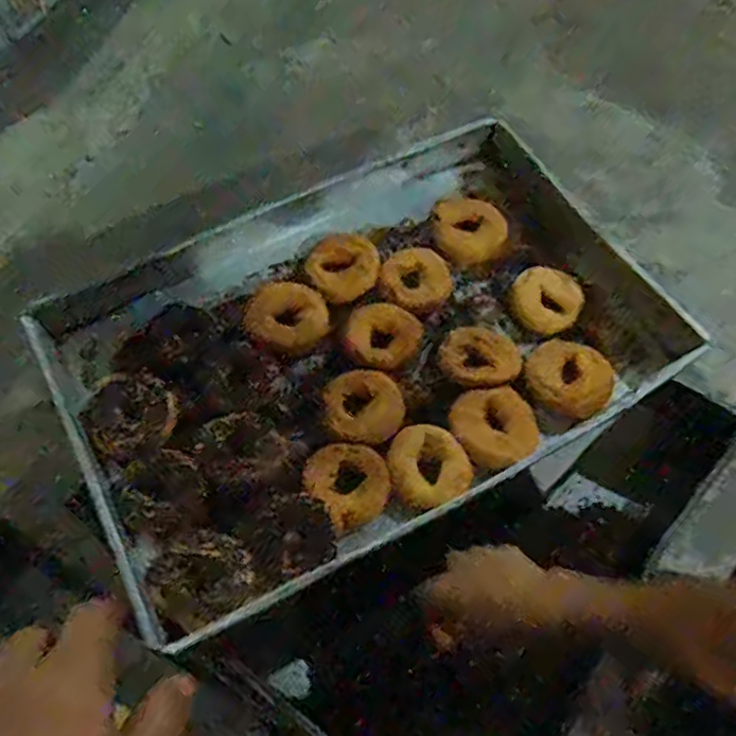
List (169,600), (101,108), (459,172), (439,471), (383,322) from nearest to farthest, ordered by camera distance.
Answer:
(169,600), (439,471), (383,322), (459,172), (101,108)

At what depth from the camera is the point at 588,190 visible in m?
1.021

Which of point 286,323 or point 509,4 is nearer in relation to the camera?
point 286,323

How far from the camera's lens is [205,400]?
0.711 m

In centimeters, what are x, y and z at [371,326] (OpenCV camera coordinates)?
(0.4, -4.7, 75.7)

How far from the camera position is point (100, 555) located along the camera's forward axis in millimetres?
613

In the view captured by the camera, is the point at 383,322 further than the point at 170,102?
No

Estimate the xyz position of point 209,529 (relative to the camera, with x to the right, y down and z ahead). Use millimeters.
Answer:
(-150, 153, 643)

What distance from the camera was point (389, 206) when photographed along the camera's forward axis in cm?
85.7

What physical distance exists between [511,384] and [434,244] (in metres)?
0.200

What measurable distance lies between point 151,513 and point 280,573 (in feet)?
0.443

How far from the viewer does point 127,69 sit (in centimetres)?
103.1

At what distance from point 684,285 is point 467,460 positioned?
52.7cm

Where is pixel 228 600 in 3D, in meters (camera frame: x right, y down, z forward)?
(-0.125, 0.209, 0.610)

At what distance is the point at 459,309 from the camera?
30.94 inches

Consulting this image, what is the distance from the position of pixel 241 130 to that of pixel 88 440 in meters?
0.648

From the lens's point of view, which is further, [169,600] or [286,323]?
[286,323]

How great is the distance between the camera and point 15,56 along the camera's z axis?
3.100ft

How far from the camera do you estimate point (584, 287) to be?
2.557ft

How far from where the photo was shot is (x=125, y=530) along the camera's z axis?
2.063 feet

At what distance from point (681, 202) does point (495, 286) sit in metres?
0.384

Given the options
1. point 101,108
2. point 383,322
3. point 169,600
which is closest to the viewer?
point 169,600

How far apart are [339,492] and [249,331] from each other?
0.213m
